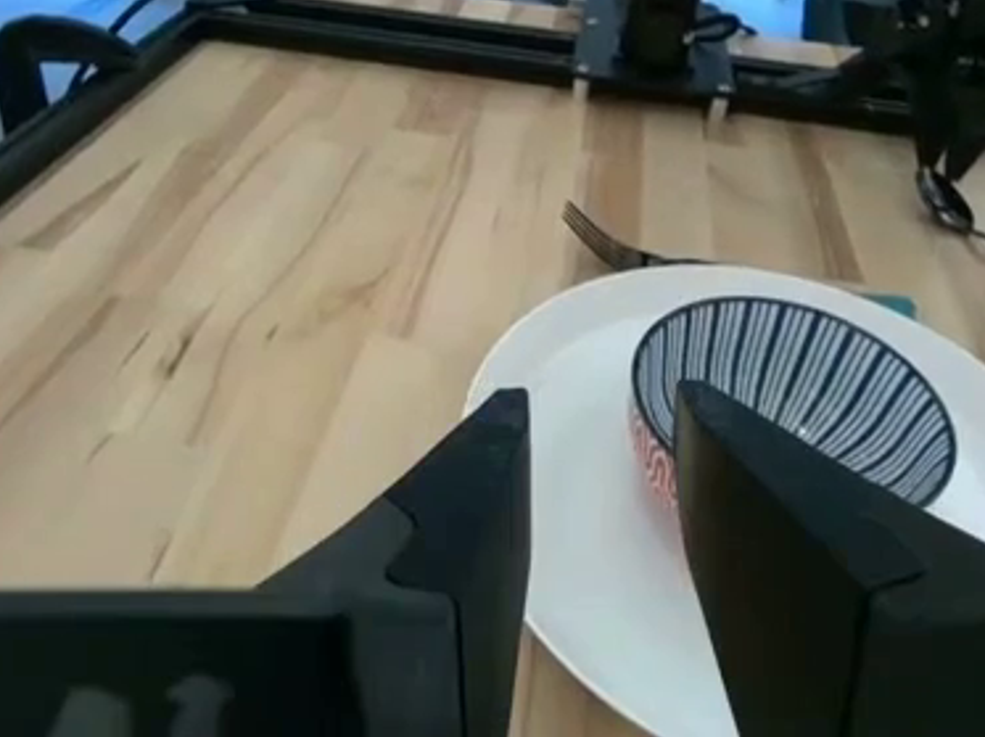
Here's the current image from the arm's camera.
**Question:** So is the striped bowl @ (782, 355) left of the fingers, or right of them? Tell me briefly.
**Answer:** I'd say right.

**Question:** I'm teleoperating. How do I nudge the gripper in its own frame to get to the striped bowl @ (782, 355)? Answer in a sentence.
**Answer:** Move the gripper 10.2 cm right, 10.2 cm down and 23.6 cm forward.

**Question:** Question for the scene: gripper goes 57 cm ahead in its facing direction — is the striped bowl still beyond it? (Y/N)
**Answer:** N

